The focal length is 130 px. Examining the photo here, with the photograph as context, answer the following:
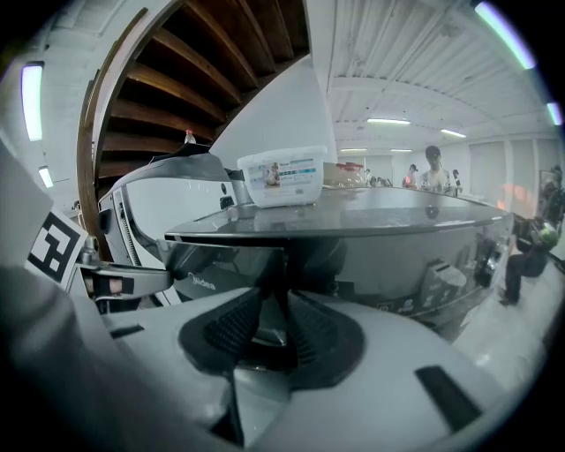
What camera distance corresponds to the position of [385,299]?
9.8cm

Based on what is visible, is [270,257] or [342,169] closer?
[270,257]

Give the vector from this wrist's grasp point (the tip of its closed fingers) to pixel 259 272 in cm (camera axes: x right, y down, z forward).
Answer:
(-0.8, -1.3, 0.3)

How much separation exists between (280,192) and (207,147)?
0.528m

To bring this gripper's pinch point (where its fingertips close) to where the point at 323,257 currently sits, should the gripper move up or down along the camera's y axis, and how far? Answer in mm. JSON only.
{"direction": "up", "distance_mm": 28}

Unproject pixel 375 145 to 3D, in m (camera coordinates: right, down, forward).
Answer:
(3.111, -2.562, 3.274)

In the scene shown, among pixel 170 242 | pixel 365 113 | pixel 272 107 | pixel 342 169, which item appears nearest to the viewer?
pixel 170 242

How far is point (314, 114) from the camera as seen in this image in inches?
47.25

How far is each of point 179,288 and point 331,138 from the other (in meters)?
1.805

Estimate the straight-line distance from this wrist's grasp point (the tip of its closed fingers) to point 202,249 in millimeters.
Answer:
77

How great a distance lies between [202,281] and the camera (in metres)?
0.134

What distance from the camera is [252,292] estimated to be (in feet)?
0.308

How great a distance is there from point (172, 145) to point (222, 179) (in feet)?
3.595

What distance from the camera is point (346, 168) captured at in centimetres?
74.9

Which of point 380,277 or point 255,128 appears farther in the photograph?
point 255,128

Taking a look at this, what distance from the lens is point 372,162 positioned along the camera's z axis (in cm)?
370.5

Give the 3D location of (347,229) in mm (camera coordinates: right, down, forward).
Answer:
(54, 2, 96)

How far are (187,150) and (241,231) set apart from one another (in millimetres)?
569

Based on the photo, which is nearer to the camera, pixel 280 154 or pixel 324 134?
pixel 280 154

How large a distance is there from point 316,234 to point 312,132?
5.254 feet

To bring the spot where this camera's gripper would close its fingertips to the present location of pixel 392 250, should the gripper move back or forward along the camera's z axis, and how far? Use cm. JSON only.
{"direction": "back", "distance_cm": 2.6}

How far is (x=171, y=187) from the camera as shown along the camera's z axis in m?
0.341

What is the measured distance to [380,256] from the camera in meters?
0.084

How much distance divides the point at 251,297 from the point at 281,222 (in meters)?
0.071

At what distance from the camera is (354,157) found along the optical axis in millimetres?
3807

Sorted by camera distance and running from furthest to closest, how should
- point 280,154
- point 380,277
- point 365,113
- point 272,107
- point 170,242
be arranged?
point 365,113 > point 272,107 > point 280,154 > point 170,242 > point 380,277

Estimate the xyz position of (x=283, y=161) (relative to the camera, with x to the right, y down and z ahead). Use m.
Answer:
(0.011, -0.110, 0.213)
